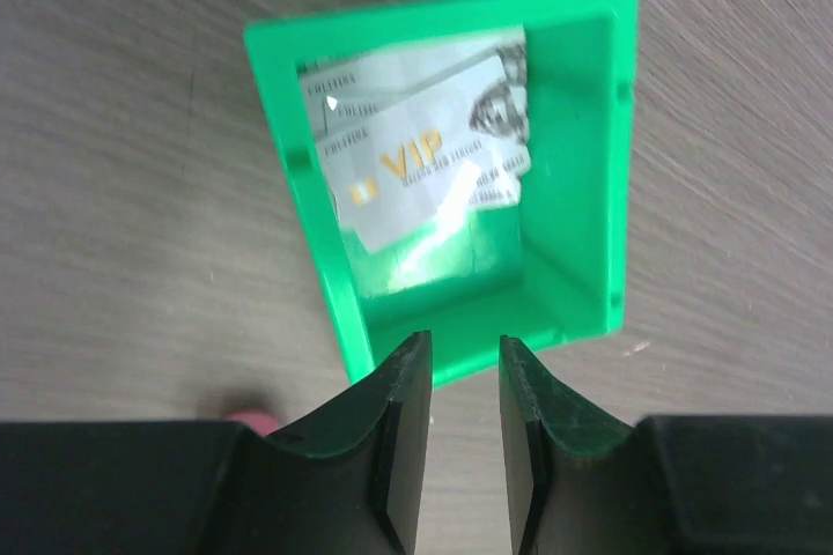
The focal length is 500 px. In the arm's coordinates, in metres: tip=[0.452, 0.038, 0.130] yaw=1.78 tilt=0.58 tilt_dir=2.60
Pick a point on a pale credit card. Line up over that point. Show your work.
Pale credit card: pixel (436, 150)
Spot straight below the gripper: (381, 239)
Offset right in the image ≈ 0.026 m
Offset up in the image ≈ 0.037 m
Image right, in the arm's axes = (cos(yaw), sin(yaw)) = (cos(1.78), sin(1.78)) = (-0.208, 0.978)
Image up, in the arm's axes = (-sin(yaw), cos(yaw)) = (-0.978, -0.208)
Move = offset right · image right + offset up · image up = 0.026 · (-0.208, 0.978) + 0.037 · (-0.978, -0.208) = (-0.042, 0.018) m
Target = tip + move = (0.452, 0.038) + (-0.042, 0.018) = (0.410, 0.056) m
Distance to move = √((-0.042)² + 0.018²) = 0.046 m
Already lined up (within 0.02 m)? 0.046 ≥ 0.02, so no
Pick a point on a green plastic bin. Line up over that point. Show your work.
Green plastic bin: pixel (514, 272)
Spot straight below the gripper: (381, 239)
Offset right in the image ≈ 0.080 m
Offset up in the image ≈ -0.042 m
Image right, in the arm's axes = (cos(yaw), sin(yaw)) = (cos(1.78), sin(1.78)) = (-0.208, 0.978)
Image up, in the arm's axes = (-sin(yaw), cos(yaw)) = (-0.978, -0.208)
Move = offset right · image right + offset up · image up = 0.080 · (-0.208, 0.978) + (-0.042) · (-0.978, -0.208) = (0.024, 0.087) m
Target = tip + move = (0.452, 0.038) + (0.024, 0.087) = (0.476, 0.125) m
Distance to move = √(0.024² + 0.087²) = 0.090 m
Already lined up (within 0.02 m)? 0.090 ≥ 0.02, so no
